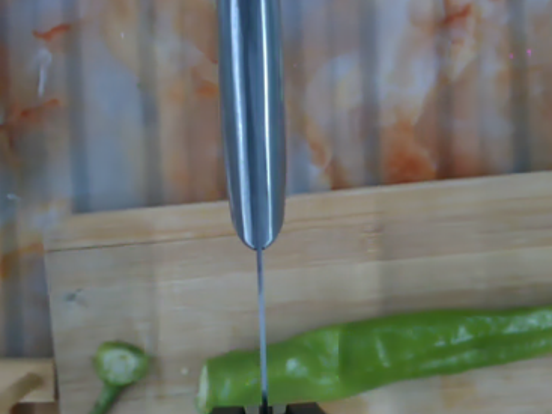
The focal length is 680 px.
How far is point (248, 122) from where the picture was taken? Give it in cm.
Approximately 15.7 cm
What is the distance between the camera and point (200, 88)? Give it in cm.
Approximately 37.4 cm
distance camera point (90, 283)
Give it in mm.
Approximately 354 mm
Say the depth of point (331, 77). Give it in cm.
Approximately 37.4 cm
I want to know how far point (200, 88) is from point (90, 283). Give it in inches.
Approximately 4.7 in
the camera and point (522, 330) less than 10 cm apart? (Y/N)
N
